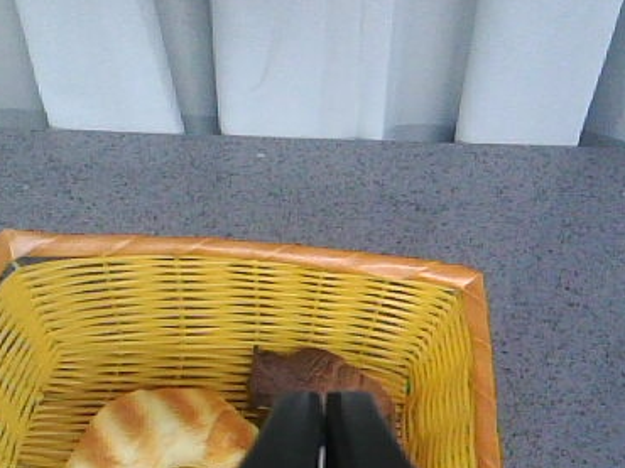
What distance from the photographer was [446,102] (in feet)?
2.123

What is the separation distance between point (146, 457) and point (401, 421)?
0.485ft

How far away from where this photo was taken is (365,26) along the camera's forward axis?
565 millimetres

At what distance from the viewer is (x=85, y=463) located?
425mm

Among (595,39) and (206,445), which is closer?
(206,445)

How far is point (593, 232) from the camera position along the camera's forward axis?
1.931 ft

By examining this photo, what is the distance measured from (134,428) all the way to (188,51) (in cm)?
29.3

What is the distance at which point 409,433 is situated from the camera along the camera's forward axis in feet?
1.553

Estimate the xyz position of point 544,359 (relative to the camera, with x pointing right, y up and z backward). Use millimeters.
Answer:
(146, -79, -521)

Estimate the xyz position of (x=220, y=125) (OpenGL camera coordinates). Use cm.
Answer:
(-7.1, 8.3, -64.2)

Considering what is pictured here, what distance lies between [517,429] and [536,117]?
24.8 cm

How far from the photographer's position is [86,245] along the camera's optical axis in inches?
19.03

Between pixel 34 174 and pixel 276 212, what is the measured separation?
7.00 inches

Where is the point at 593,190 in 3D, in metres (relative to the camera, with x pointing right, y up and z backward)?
(0.208, 0.032, -0.615)

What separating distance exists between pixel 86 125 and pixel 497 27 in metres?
0.312

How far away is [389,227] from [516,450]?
0.180 m

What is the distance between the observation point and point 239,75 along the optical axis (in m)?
0.598

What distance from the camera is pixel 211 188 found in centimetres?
60.5

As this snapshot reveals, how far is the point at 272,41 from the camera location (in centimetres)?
57.3

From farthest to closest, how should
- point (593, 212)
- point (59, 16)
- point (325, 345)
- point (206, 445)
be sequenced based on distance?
1. point (593, 212)
2. point (59, 16)
3. point (325, 345)
4. point (206, 445)

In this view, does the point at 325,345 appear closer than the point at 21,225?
Yes

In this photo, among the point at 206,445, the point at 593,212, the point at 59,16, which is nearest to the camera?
the point at 206,445

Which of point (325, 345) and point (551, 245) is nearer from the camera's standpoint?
point (325, 345)
